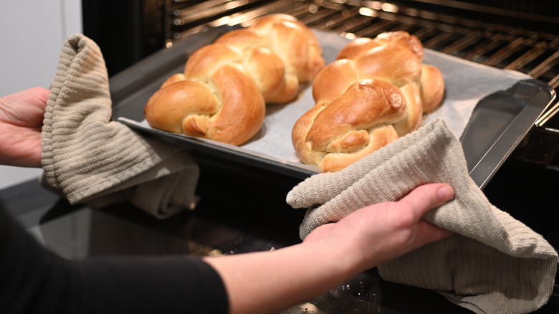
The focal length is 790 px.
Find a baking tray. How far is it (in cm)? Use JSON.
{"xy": [464, 84], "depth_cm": 90.5}
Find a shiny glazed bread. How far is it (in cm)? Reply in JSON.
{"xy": [237, 80], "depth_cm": 82.9}
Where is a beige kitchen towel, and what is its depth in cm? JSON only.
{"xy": [106, 143], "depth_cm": 81.1}
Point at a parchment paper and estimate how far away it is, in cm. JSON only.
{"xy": [451, 111], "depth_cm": 86.6}
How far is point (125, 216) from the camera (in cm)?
90.1
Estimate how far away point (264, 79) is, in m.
0.86
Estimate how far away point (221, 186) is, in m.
0.94
